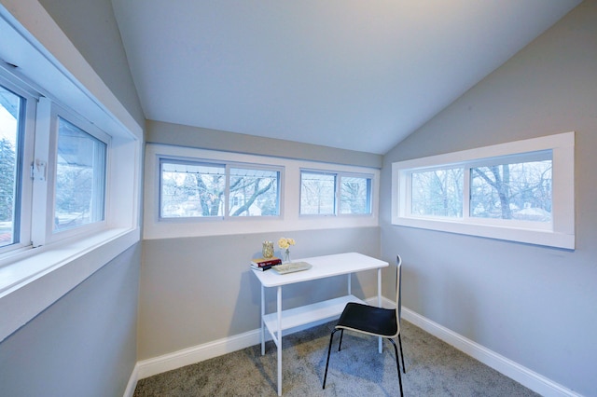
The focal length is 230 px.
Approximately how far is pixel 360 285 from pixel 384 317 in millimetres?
998

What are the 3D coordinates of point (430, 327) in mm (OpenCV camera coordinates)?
(1353, 1324, 2309)

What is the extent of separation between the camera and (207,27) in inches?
49.2

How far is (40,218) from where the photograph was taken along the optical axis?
83 centimetres

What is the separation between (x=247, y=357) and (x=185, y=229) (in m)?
1.22

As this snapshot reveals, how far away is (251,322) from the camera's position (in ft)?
6.89

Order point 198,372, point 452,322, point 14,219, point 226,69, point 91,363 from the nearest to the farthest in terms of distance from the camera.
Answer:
point 14,219, point 91,363, point 226,69, point 198,372, point 452,322

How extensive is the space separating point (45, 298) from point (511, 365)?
2.78 m

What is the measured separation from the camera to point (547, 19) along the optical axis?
1544 millimetres

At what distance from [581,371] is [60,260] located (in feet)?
9.33

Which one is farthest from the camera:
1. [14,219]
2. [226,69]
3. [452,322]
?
[452,322]

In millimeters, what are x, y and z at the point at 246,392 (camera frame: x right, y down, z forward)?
(-363, 1365, 1581)

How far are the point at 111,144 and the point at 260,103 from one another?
3.42 feet

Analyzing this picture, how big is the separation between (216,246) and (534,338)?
8.31ft

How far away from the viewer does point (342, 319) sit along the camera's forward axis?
173 cm

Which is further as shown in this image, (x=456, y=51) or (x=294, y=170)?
(x=294, y=170)

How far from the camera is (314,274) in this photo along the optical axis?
1.80 meters

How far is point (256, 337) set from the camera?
211 cm

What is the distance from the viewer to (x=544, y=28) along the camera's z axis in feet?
5.24

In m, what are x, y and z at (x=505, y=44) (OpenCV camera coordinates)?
(1.53, -1.15, 1.67)

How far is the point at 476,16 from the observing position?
1442 mm

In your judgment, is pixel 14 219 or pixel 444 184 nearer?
pixel 14 219

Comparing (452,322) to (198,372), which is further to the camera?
(452,322)
